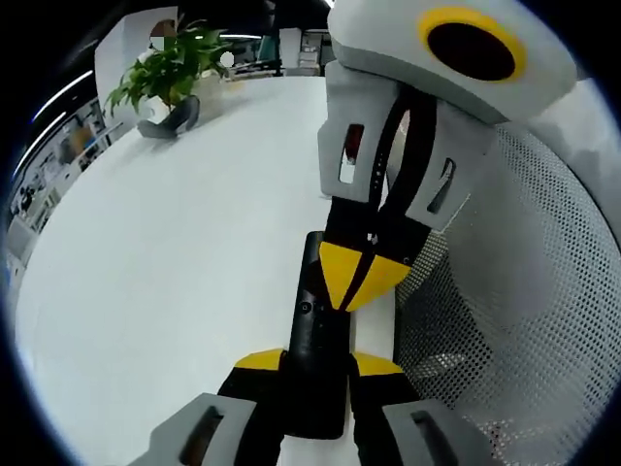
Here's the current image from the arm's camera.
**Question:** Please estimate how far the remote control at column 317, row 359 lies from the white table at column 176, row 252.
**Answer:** About 162 millimeters

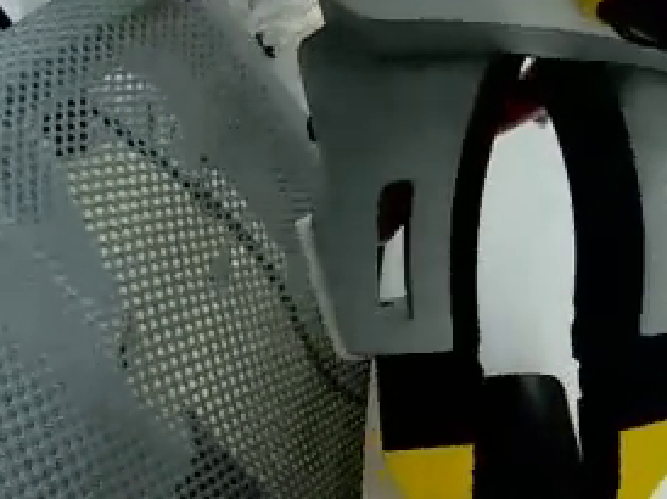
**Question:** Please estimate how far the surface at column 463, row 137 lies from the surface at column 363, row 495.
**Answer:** About 112 millimeters

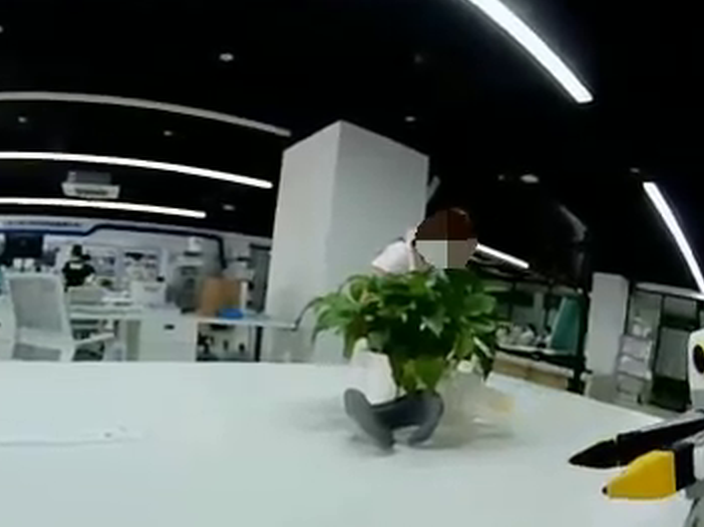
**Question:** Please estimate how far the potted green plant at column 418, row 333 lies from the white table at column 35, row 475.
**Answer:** About 602 millimeters

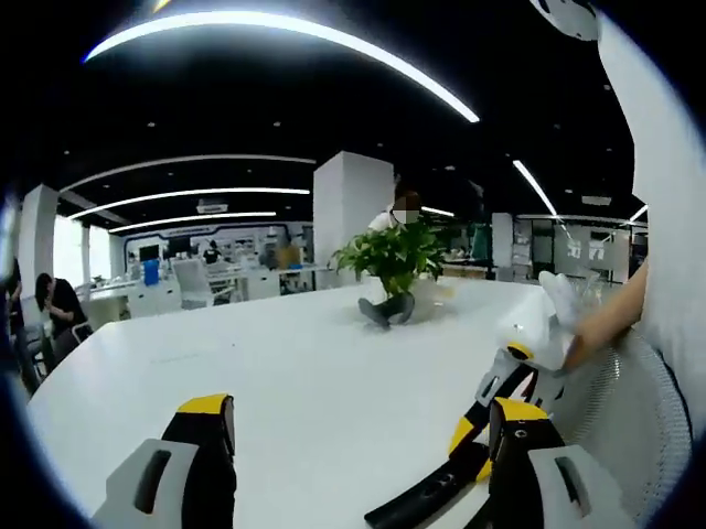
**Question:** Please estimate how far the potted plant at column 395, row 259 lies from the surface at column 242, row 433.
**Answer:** About 593 millimeters

